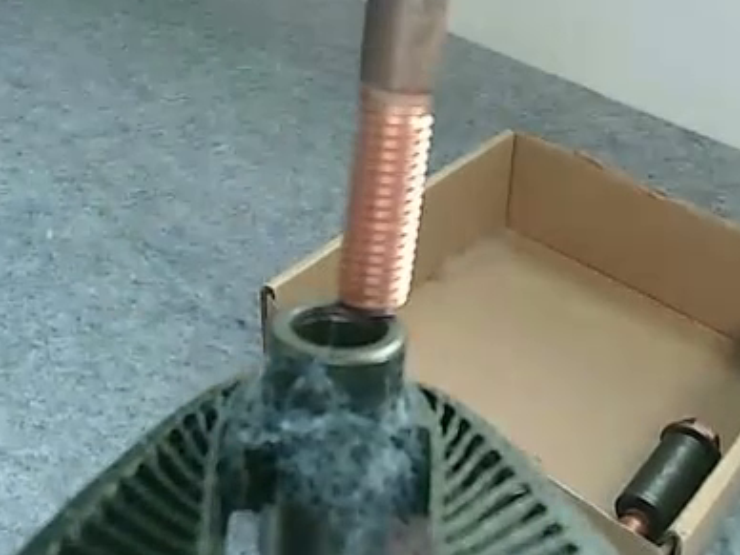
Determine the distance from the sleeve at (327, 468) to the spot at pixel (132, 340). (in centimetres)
25.8

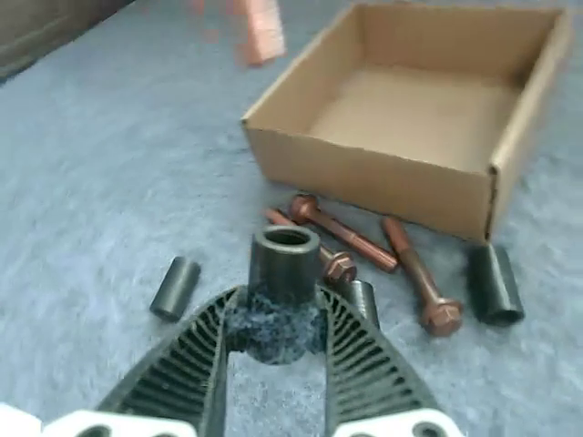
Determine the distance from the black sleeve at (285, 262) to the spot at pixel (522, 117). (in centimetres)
15.4

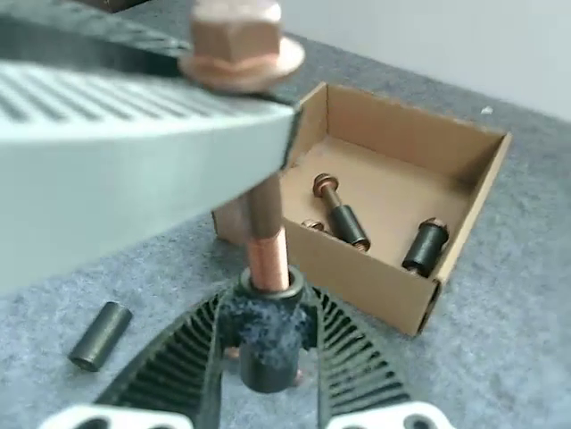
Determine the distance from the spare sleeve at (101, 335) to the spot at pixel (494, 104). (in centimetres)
41.8

